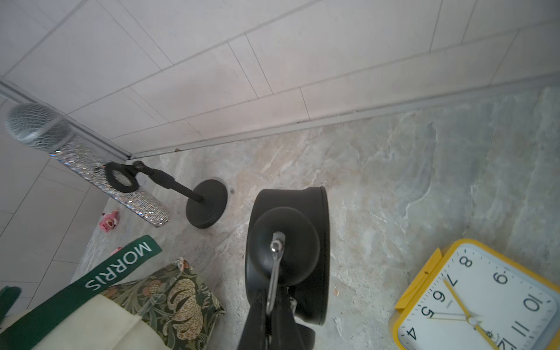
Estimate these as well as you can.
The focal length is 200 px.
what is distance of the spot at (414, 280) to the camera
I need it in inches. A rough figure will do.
approx. 10 in
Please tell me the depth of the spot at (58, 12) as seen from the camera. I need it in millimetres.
approx. 344 mm
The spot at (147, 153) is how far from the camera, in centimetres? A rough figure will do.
approx. 72 cm
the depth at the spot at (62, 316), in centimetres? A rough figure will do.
approx. 23 cm
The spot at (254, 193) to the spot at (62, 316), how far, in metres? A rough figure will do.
approx. 0.33 m
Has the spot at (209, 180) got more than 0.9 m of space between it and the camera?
no
